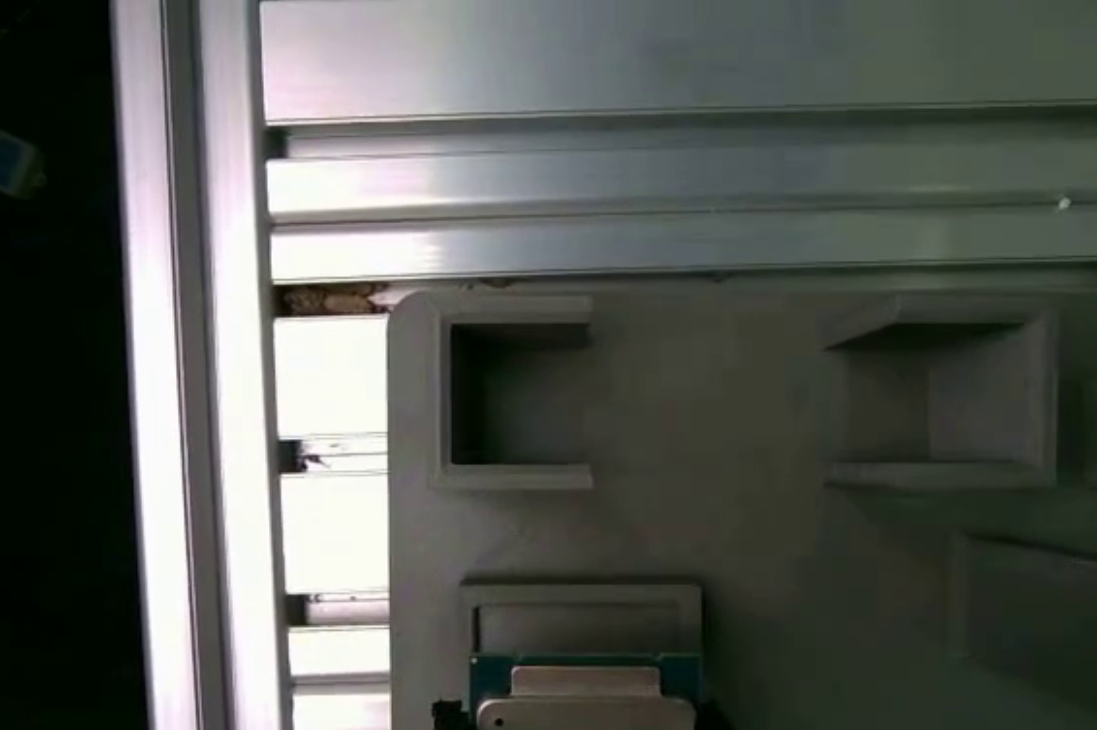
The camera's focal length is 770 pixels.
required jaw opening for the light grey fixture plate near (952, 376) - 4.7 centimeters
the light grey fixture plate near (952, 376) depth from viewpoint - 17.9 centimeters
